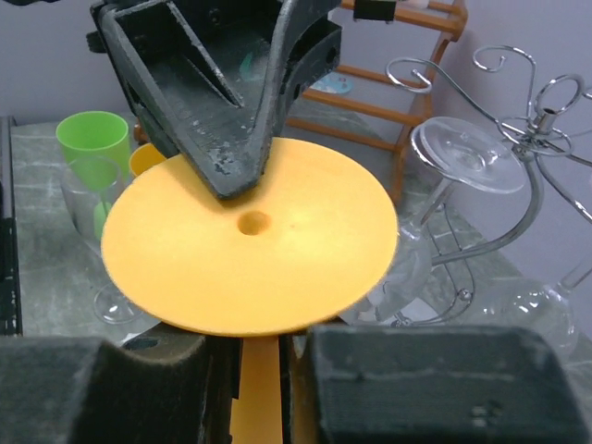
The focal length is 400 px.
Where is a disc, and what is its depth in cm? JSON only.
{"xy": [252, 251], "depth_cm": 9.9}
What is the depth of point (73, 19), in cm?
68.6
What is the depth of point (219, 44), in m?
0.15
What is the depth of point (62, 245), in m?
0.57
